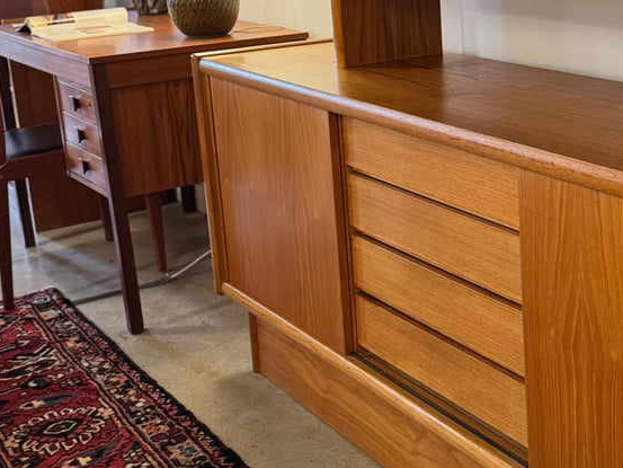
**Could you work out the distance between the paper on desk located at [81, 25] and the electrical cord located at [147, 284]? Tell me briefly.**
Roughly 2.5ft in a straight line.

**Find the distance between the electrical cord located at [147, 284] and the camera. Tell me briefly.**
Close to 15.3ft.

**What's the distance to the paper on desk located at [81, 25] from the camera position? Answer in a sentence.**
The paper on desk located at [81, 25] sits about 15.3ft away.

